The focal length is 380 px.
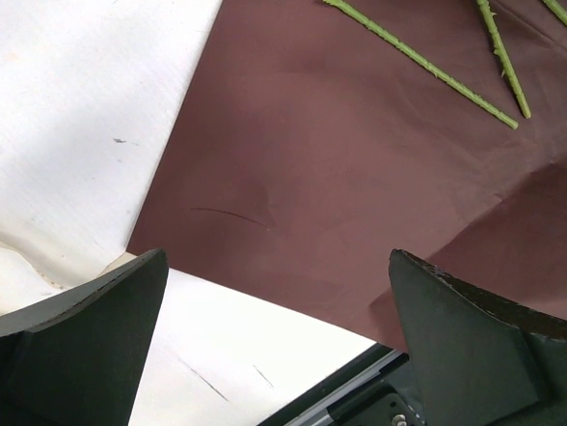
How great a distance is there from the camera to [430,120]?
286 millimetres

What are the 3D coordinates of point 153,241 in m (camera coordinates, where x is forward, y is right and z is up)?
(0.276, -0.095, -0.020)

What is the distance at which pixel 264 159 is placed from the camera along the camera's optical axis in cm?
27.2

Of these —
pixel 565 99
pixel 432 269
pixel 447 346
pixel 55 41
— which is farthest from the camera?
pixel 565 99

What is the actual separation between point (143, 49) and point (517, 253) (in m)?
0.348

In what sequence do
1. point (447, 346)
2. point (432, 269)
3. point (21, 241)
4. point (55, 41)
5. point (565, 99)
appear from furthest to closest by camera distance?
1. point (565, 99)
2. point (21, 241)
3. point (55, 41)
4. point (432, 269)
5. point (447, 346)

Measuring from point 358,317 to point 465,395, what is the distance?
0.824 feet

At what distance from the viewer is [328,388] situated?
0.355m

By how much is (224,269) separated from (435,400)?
8.23 inches

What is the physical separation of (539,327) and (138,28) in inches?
9.82

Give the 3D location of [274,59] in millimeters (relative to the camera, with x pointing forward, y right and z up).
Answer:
(251, -6, 102)

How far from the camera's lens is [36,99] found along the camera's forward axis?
0.762ft

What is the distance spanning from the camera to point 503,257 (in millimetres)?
341

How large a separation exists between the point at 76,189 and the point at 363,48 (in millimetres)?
218

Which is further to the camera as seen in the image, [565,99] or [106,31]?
[565,99]

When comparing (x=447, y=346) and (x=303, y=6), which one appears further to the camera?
(x=303, y=6)

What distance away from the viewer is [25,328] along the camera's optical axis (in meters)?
0.072

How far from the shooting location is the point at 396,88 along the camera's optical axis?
27.3cm

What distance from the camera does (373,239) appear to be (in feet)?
1.020

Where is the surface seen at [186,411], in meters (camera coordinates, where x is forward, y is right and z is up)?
(0.333, -0.086, -0.176)

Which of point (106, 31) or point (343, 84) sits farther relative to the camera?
point (343, 84)

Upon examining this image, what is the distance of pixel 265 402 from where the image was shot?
1.135ft

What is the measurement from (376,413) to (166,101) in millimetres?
340
